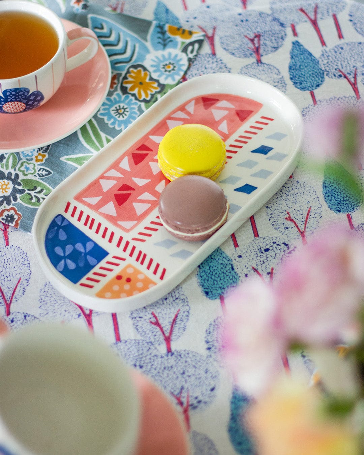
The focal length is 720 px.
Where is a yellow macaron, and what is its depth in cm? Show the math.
Pixel: (191, 152)
Edges: (158, 152), (225, 151)
Apparent span = √((225 − 158)² + (152 − 151)²) = 67 px
Physical span ≈ 4.5 cm
Distance from the camera = focal length × physical span ÷ apparent span = 720 × 4.5 ÷ 67 = 48.4 cm
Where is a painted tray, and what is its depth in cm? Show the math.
Pixel: (130, 184)
Edges: (52, 283), (285, 95)
Apparent span = √((285 − 52)² + (283 − 95)²) = 299 px
Physical span ≈ 20.0 cm
Distance from the camera = focal length × physical span ÷ apparent span = 720 × 20.0 ÷ 299 = 48.2 cm
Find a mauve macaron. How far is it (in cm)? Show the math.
Pixel: (193, 208)
Edges: (159, 206), (228, 209)
Apparent span = √((228 − 159)² + (209 − 206)²) = 69 px
Physical span ≈ 4.4 cm
Distance from the camera = focal length × physical span ÷ apparent span = 720 × 4.4 ÷ 69 = 45.9 cm
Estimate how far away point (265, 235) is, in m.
0.474
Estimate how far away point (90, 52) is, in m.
0.532
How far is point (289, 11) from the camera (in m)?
0.587
